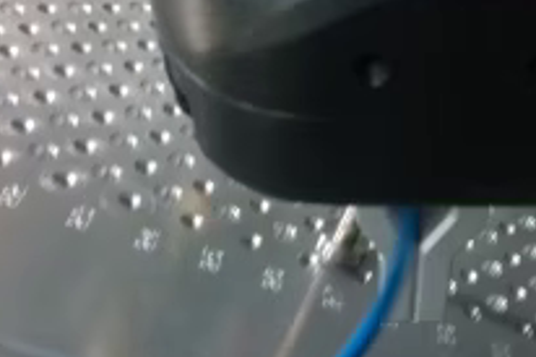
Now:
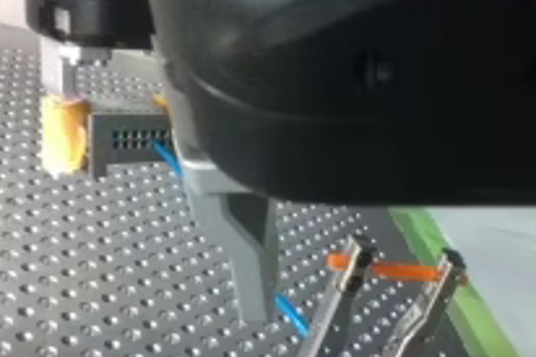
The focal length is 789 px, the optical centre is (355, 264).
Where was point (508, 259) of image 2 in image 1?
out of view
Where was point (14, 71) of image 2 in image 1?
out of view
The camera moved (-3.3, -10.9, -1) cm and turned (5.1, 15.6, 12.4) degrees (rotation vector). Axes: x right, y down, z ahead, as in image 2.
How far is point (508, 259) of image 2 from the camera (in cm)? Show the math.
Same point in image 1: out of view, so can't triangulate
Depth ≈ 68.1 cm
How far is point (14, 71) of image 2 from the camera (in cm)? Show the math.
Same point in image 1: out of view, so can't triangulate
Depth ≈ 64.6 cm
